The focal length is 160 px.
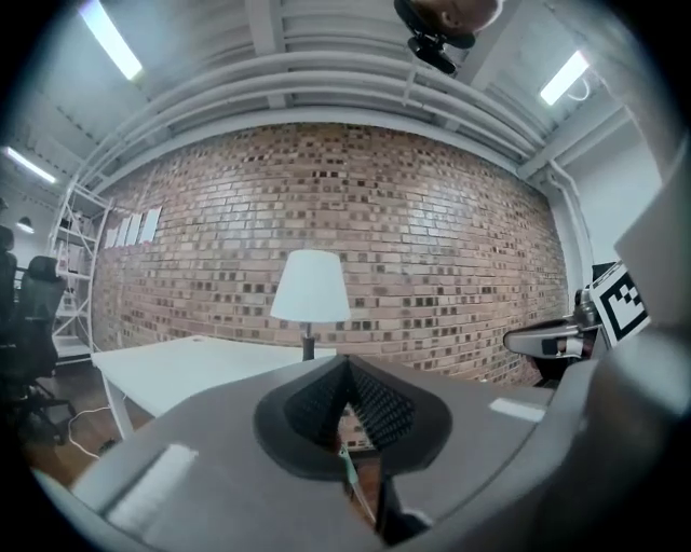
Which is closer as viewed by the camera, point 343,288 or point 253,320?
point 343,288

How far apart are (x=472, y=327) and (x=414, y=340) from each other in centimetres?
43.9

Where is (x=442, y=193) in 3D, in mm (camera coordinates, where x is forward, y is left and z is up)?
(1003, -705, 591)

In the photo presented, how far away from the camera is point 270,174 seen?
0.923m

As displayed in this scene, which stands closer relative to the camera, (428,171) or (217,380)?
(217,380)

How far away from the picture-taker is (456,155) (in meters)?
1.105

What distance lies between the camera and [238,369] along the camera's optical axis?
0.445m

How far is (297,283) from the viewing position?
14.47 inches

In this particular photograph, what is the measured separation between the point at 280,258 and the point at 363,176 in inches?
29.11

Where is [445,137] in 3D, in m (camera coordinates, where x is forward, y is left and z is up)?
(1.137, -0.973, 1.332)

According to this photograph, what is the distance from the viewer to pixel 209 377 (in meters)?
0.350

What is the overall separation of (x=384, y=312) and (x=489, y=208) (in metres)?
1.266

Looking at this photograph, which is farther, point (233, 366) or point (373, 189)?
point (373, 189)

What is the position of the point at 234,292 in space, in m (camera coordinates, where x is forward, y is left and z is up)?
(0.792, 0.601, -0.098)

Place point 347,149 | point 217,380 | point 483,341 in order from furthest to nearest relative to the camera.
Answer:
point 347,149, point 483,341, point 217,380

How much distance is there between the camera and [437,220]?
958 millimetres

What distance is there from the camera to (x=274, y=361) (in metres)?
0.559

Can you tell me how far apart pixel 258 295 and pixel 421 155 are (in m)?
1.529

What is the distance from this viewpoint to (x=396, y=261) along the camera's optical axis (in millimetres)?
887

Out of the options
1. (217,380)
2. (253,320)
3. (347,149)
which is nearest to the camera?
(217,380)

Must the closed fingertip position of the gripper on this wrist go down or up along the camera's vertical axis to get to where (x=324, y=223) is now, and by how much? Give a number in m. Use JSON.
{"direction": "up", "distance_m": 0.344}

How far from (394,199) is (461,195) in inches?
23.68

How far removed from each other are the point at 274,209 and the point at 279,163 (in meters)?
0.385

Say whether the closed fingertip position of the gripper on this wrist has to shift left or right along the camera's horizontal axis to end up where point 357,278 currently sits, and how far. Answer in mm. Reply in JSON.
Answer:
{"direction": "right", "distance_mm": 63}

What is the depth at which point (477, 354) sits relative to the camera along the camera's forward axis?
32.91 inches

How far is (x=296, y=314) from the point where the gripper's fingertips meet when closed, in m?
0.253

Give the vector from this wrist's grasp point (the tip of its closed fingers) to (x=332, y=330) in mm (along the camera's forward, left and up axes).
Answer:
(692, 72, -230)
